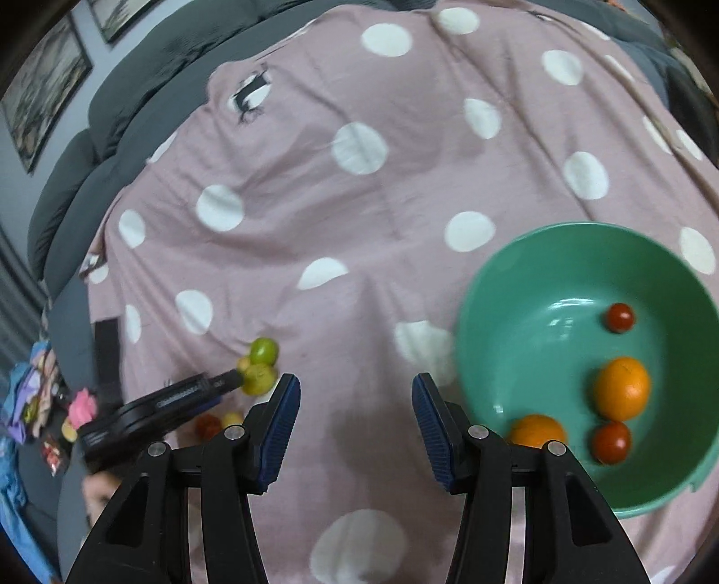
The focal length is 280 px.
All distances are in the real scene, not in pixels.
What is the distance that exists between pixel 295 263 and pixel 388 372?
0.715ft

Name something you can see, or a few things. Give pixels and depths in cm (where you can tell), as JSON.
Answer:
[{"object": "grey sofa", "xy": [68, 189]}, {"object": "dotted pink blanket", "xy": [360, 216], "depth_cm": 34.5}, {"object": "green bowl", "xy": [490, 288], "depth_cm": 17.4}]

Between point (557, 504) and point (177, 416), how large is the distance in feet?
0.710

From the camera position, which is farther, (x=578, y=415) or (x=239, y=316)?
(x=239, y=316)

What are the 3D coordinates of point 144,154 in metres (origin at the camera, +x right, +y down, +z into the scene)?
(-0.386, -0.277, 0.328)

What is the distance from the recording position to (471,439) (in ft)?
0.236

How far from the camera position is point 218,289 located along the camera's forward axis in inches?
14.05

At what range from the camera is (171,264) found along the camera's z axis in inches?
13.61

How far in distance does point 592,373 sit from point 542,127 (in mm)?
324

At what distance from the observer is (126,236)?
0.330 m

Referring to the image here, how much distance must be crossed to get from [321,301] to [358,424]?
0.149 metres

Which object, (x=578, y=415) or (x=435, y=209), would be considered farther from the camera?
(x=435, y=209)

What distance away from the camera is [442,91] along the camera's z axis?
27.6 centimetres

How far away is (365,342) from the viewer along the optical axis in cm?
26.8

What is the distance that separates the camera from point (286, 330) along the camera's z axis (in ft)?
1.068

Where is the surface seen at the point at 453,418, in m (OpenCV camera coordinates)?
(0.032, 0.037, 0.084)

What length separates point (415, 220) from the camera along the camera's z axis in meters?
0.348
